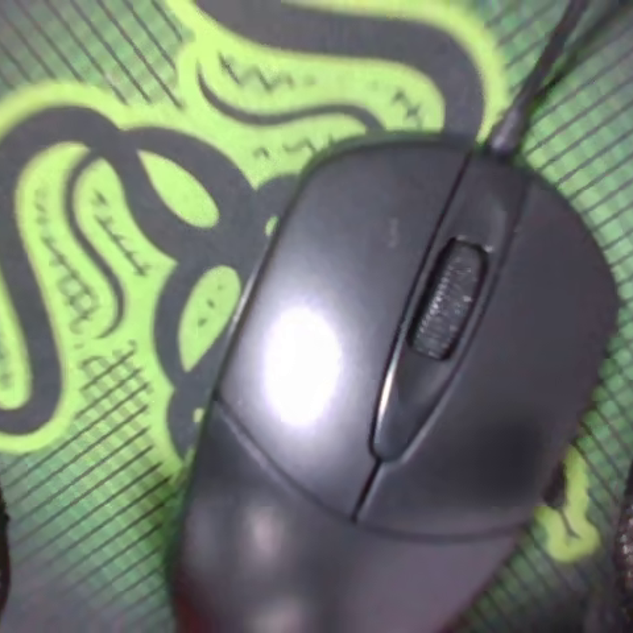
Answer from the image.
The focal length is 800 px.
Input: Is the mouse on the gripper's line, within 1.6 centimeters?
Output: no
Input: depth of the mouse
Round it.
Output: 12 centimeters
